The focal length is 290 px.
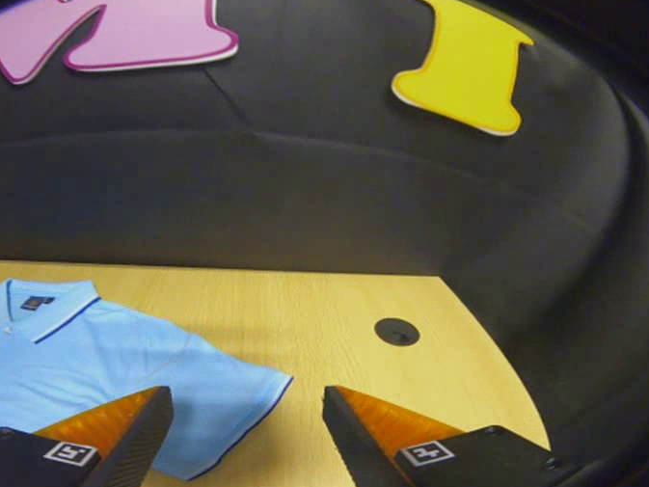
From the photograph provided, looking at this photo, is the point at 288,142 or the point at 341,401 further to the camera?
the point at 288,142

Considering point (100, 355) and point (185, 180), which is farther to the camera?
point (185, 180)

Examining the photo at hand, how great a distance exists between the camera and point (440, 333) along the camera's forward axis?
355 millimetres

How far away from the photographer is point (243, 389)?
0.210 meters

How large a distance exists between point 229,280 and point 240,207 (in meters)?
0.113

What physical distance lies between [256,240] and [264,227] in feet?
0.085

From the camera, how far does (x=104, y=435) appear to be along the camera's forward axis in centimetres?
5.6

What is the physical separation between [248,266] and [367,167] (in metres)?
0.222

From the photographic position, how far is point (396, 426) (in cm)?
9.1

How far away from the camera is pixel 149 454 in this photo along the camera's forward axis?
69 millimetres

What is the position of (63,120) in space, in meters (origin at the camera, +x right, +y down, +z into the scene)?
(-0.243, -0.167, 0.174)

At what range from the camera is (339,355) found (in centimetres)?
28.6

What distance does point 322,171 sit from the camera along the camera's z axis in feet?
1.037

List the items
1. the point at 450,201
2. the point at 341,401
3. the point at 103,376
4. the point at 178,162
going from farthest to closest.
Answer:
the point at 450,201, the point at 178,162, the point at 103,376, the point at 341,401

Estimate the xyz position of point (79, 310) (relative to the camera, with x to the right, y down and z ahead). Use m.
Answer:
(-0.271, 0.077, 0.233)

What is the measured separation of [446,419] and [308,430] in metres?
0.147

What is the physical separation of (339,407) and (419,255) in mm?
375

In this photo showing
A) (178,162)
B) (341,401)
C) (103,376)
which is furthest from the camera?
(178,162)

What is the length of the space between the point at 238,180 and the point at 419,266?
1.071 feet

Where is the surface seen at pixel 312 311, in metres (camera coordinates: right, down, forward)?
(-0.013, 0.093, 0.344)

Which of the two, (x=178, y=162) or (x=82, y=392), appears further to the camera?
(x=178, y=162)

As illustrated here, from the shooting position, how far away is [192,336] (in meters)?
0.256

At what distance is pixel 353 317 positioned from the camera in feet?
1.154
